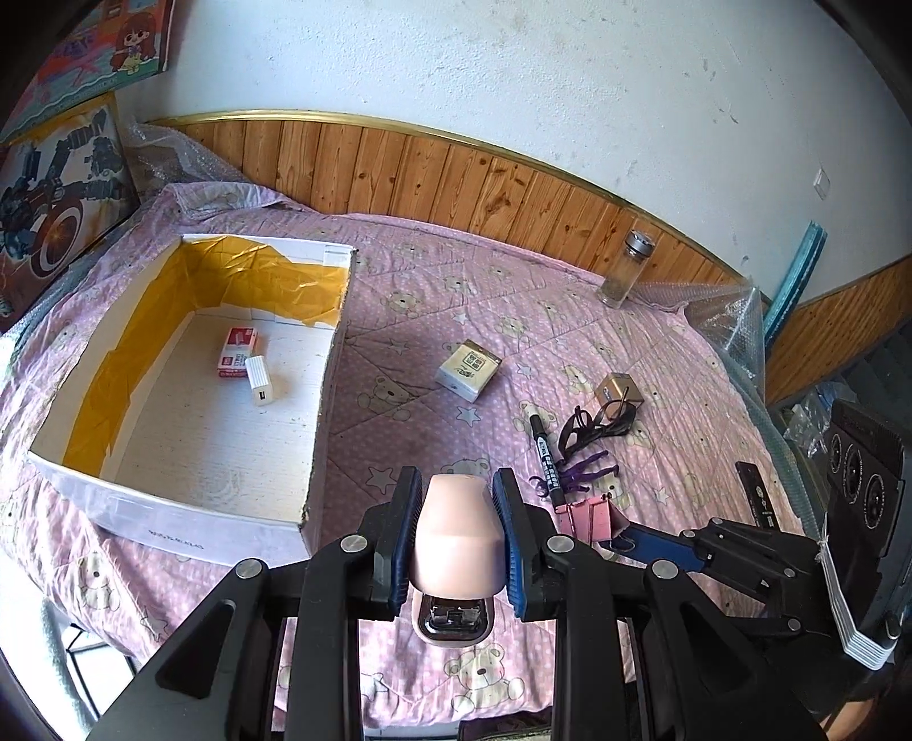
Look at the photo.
(1) Which side of the white charger @ x=260, y=388 is the inner side, facing the clip @ x=593, y=513, in the image, left or right?
Solution: Right.
(2) Which horizontal direction in the camera image points from the white charger @ x=260, y=388 toward the pink stapler @ x=459, y=536: left or right?
Solution: Right.
(3) Moving straight from the camera at a steady speed, which of the clip @ x=593, y=513 or the white charger @ x=260, y=388 would be reached sooner?
Solution: The clip.
(4) Suppose a light puff of air blows the red-and-white packet @ x=237, y=354 slightly toward the camera's left. Do the red-and-white packet @ x=237, y=354 and the pink stapler @ x=459, y=536 end up further apart or closer together?
Solution: Further apart.
(5) Which horizontal direction in the camera image points from the red-and-white packet @ x=237, y=354 toward the clip @ x=593, y=513: left or right?
Solution: Right.
(6) If the camera's near clipping plane were pushed steadily outward, which of the white charger @ x=260, y=388 or the clip @ x=593, y=513 would get clipped first?
Solution: The clip.
